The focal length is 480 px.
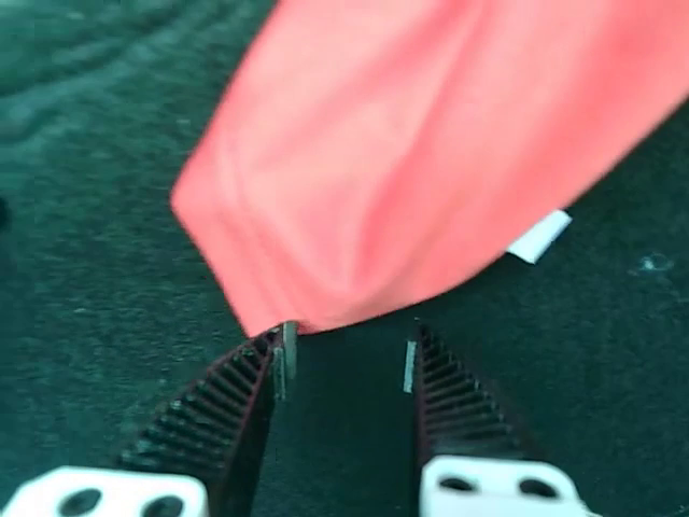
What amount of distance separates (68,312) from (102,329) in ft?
0.037

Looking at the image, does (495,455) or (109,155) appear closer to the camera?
(495,455)

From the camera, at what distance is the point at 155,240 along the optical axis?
14.5 cm

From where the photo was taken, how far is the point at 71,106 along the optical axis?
0.421ft

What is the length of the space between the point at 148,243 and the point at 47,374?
6.1 centimetres

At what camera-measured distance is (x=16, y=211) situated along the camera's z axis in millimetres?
139

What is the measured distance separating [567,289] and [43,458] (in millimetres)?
193

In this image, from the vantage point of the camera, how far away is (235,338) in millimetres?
160

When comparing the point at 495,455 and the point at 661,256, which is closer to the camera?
the point at 495,455

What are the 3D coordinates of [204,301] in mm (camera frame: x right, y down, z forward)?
(-44, 14, 154)

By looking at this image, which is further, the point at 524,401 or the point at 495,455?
the point at 524,401

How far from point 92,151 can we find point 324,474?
136mm

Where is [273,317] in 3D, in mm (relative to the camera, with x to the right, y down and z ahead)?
(-19, 17, 136)

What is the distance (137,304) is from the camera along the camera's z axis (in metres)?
0.153

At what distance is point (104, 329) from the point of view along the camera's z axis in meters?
0.156

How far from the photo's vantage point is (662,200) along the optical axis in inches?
5.65

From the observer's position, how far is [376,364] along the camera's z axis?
163 millimetres

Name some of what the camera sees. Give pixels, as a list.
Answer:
- white tag [538, 236]
